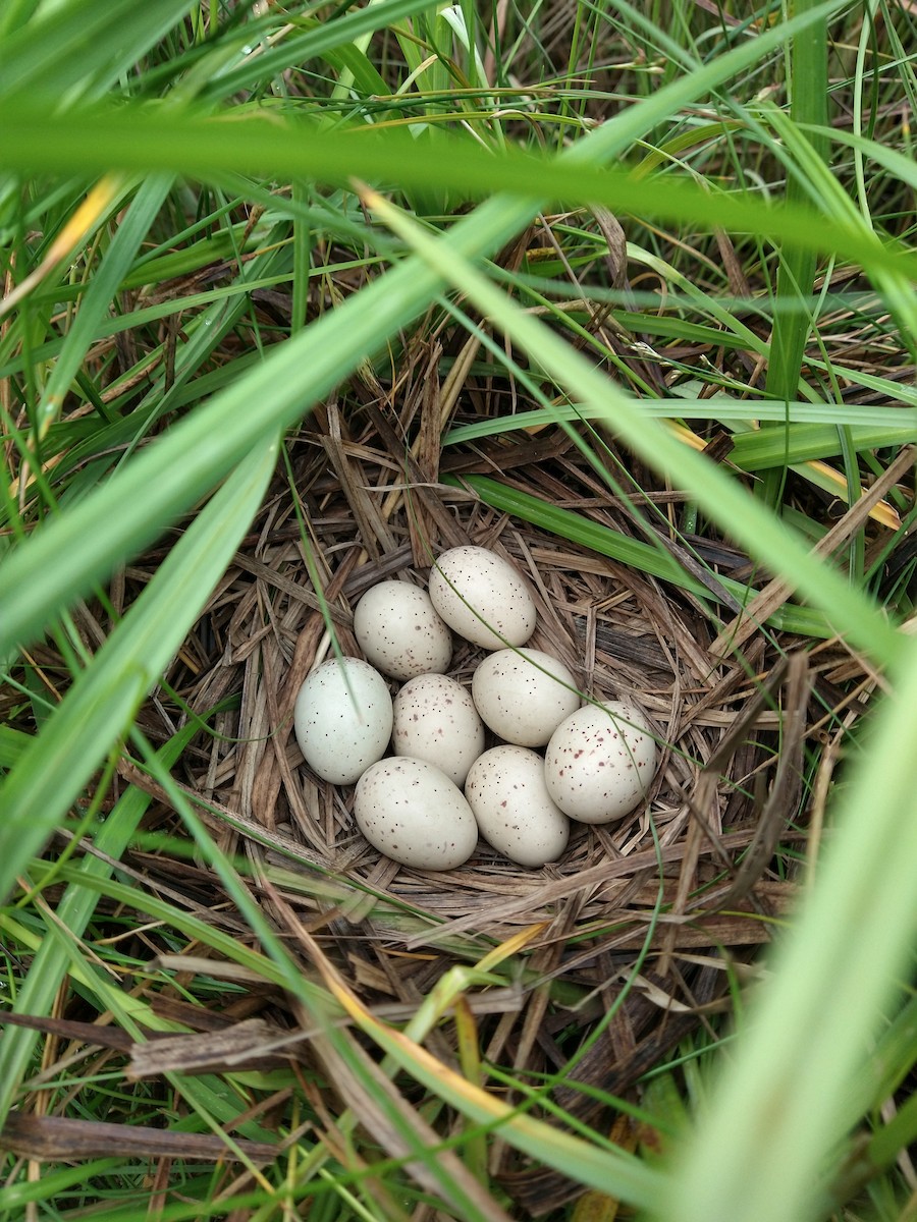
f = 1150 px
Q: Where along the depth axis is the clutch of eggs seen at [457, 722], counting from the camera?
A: 35.5 centimeters
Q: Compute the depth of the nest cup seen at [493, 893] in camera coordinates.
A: 32.3 centimeters
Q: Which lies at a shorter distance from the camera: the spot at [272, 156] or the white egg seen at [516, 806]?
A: The spot at [272, 156]
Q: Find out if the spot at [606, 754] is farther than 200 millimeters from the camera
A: Yes
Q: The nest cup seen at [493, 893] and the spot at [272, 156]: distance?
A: 21.3 centimeters
